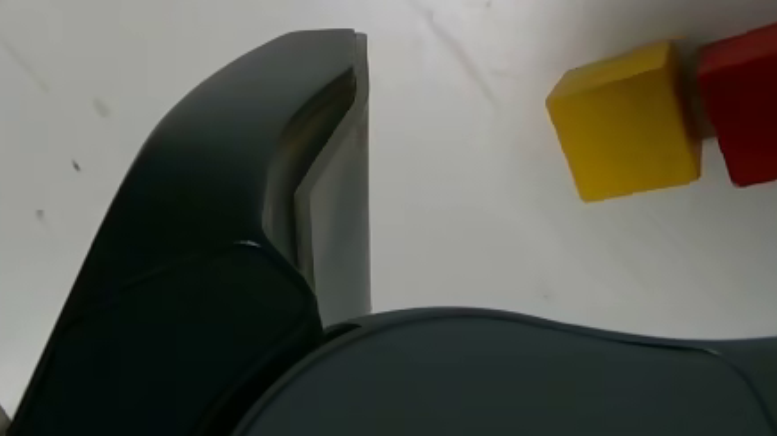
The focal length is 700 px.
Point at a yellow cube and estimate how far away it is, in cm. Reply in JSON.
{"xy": [628, 121], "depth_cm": 22.7}
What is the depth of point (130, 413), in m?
0.06
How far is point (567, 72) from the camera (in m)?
0.26
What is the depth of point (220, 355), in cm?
6.6
